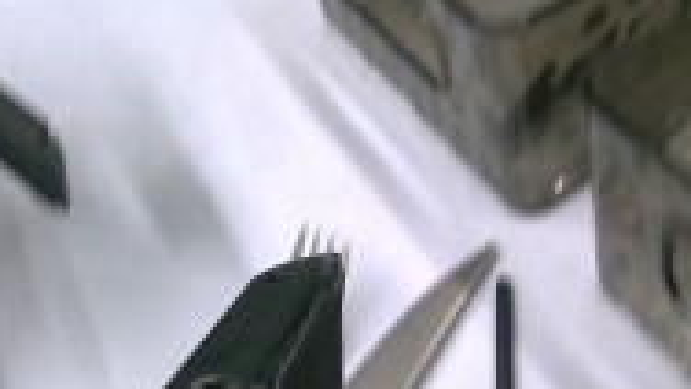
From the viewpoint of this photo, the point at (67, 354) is 271 mm away.
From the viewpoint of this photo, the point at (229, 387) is 70 mm away.
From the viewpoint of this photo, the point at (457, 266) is 249 mm away.
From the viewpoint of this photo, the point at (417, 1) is 234 mm away.
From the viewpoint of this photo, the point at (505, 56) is 205 mm away.
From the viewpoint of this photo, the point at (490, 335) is 228 mm away.
